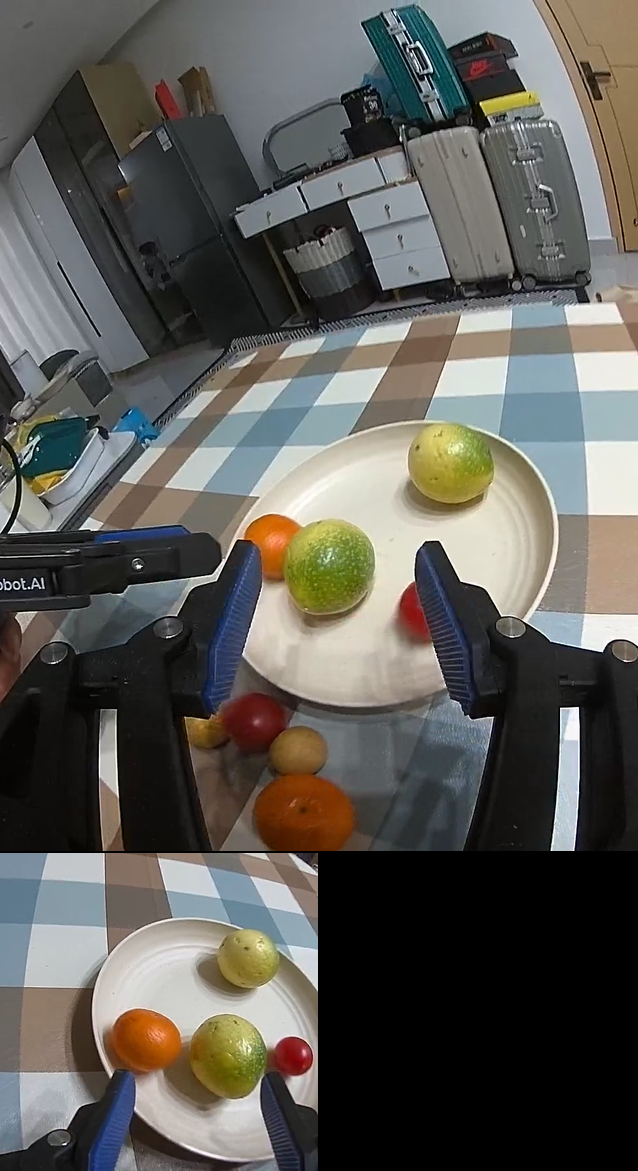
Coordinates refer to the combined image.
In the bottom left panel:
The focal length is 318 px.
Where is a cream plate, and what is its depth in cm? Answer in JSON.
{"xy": [166, 981], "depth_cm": 24.7}
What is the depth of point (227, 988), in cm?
26.6
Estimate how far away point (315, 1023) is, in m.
0.269
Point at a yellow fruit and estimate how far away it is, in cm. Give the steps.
Location: (249, 957)
Edges: (222, 942), (274, 976)
Apparent span = sqrt((274 - 222)^2 + (976 - 942)^2) = 62 px
True span ≈ 5.0 cm
Distance from the camera = focal length * true span / apparent span = 318 * 5.0 / 62 = 25.6 cm
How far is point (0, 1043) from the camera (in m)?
0.174
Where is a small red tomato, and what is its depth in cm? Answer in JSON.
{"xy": [292, 1055], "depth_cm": 22.5}
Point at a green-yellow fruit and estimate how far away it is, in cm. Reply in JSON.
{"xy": [227, 1055], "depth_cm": 17.8}
